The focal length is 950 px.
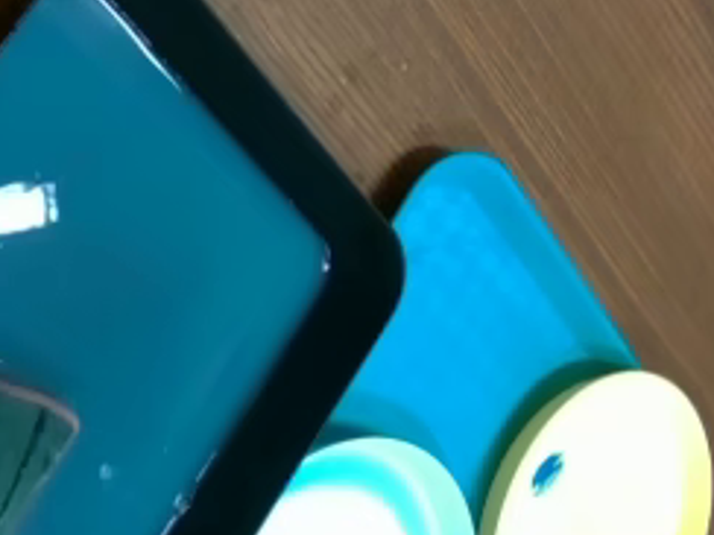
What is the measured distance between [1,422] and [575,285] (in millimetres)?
328

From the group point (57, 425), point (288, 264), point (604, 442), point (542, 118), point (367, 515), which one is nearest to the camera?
point (57, 425)

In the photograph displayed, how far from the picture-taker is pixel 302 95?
39.5 centimetres

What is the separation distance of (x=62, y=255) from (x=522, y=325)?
10.62 inches

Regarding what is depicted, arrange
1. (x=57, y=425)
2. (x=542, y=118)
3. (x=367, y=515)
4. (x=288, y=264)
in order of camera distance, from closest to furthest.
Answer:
(x=57, y=425), (x=288, y=264), (x=367, y=515), (x=542, y=118)

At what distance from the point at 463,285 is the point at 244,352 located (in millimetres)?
137

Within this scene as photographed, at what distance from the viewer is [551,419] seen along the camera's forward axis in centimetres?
51.8

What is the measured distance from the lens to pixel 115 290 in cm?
33.9

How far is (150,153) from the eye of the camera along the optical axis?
1.124 ft

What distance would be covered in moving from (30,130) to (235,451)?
0.495ft

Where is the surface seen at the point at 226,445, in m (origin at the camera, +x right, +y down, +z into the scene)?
(-0.053, 0.072, 0.380)

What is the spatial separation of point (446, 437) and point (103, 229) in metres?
0.226

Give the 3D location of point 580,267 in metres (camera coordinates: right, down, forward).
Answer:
(0.119, 0.001, 0.547)

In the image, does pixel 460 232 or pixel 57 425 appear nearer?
pixel 57 425

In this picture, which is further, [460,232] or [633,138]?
[633,138]

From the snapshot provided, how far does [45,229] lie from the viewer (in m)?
0.316

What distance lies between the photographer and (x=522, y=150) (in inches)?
19.55

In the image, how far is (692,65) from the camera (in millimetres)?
595

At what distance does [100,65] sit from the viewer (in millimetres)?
325

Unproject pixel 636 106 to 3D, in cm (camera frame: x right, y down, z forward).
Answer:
(15.0, -8.7, 56.3)

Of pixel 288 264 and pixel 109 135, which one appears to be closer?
pixel 109 135

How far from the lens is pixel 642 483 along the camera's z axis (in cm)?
58.9

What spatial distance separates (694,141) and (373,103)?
10.53 inches
